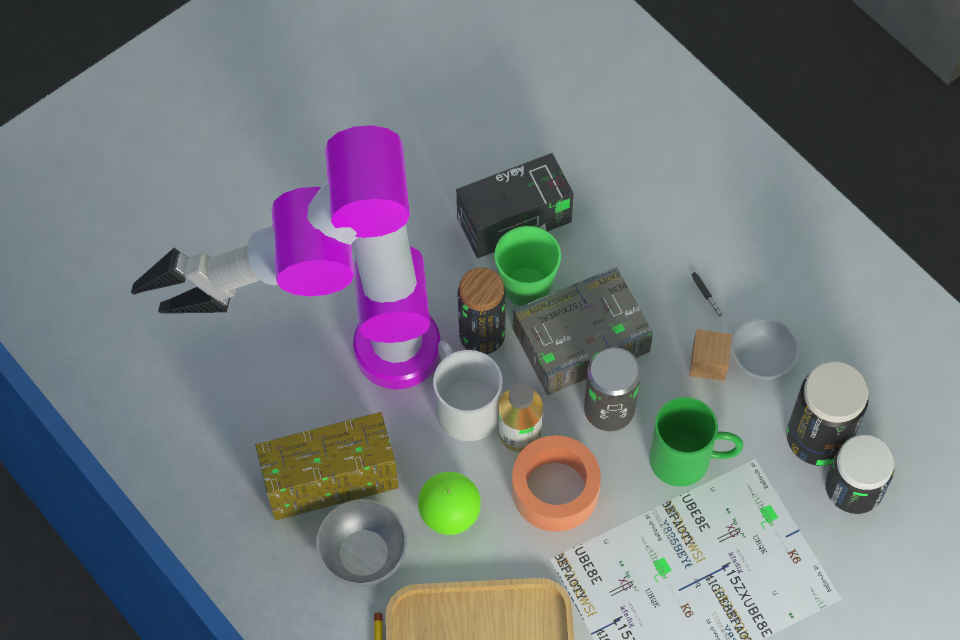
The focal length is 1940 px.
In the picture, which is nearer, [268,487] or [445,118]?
[268,487]

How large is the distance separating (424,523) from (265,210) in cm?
50.5

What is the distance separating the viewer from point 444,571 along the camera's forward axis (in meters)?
2.41

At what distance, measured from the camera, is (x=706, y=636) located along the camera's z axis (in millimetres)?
2373

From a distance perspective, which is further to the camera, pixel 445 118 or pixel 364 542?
pixel 445 118

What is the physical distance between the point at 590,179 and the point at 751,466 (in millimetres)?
467

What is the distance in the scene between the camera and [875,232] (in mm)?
2621

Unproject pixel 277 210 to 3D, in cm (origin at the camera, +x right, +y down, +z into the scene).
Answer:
(-22.7, -12.3, 217.6)

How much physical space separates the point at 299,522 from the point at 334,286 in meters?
0.40

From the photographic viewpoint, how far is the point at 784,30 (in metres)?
3.58

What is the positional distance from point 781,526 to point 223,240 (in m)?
0.83

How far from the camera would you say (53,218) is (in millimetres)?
2641

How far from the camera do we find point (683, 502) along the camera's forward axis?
8.041 ft

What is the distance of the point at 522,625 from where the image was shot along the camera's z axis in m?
2.38

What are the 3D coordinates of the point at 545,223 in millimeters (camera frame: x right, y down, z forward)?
(88, -130, 2601)

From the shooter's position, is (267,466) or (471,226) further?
(471,226)

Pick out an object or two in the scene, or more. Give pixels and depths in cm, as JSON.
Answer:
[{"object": "mug", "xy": [687, 442], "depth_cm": 248.3}, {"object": "jar", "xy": [860, 474], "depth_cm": 236.5}]

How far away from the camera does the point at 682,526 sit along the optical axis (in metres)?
2.44
